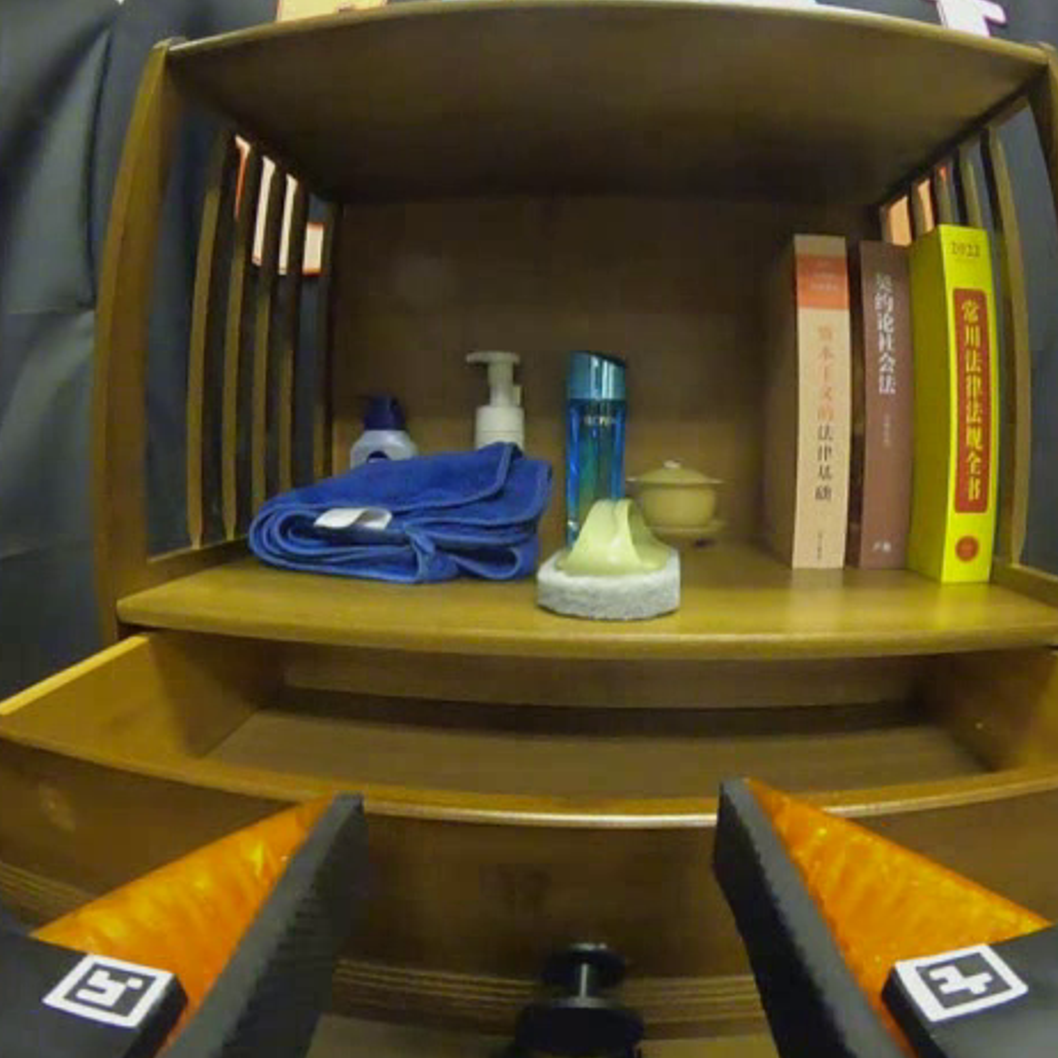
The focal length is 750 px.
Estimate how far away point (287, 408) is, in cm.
61.3
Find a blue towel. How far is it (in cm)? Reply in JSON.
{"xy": [459, 498], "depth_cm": 48.4}
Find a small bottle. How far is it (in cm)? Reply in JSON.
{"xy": [591, 372], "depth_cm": 62.7}
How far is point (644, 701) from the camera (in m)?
0.53
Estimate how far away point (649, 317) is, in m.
0.69
